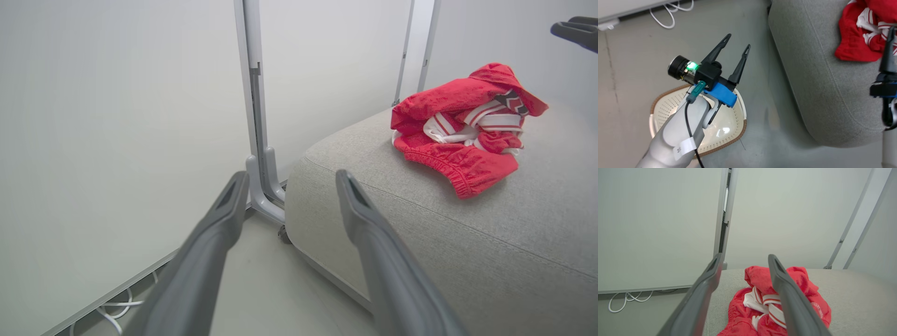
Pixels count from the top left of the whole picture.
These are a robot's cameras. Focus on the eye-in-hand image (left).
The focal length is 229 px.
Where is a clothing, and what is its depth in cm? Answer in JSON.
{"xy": [457, 154], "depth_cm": 31.5}
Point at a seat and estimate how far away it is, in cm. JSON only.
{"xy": [467, 261], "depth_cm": 28.0}
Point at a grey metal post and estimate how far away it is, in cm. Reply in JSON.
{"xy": [256, 116], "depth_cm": 68.2}
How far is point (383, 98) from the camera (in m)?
1.40
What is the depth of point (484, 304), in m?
0.27
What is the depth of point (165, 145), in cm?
49.8
